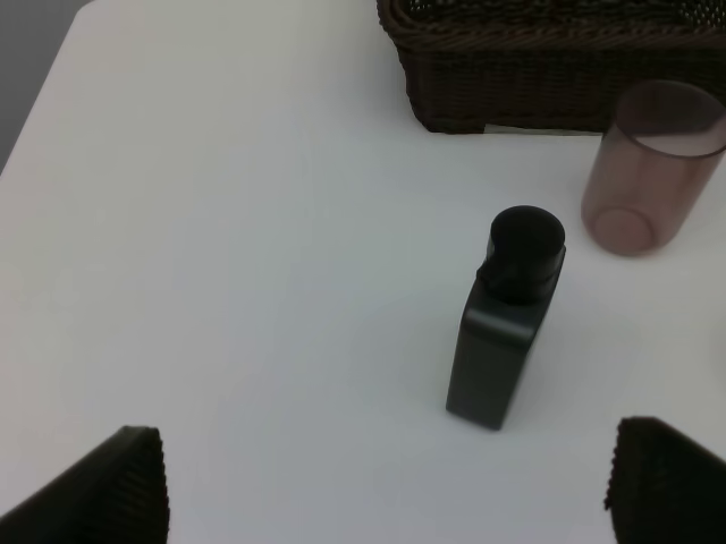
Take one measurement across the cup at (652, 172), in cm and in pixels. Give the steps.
True span ≈ 10.8 cm
Edges: (619, 254), (689, 84)
Span in pixels = sqrt((689 - 619)^2 + (254 - 84)^2) = 184 px
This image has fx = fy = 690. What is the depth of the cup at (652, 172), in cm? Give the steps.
Depth = focal length * true span / span in pixels = 690 * 10.8 / 184 = 40.5 cm
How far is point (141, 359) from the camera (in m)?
0.41
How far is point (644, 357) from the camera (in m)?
0.41
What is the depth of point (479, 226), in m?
0.46
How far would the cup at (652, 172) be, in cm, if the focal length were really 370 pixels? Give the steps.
Depth = focal length * true span / span in pixels = 370 * 10.8 / 184 = 21.7 cm
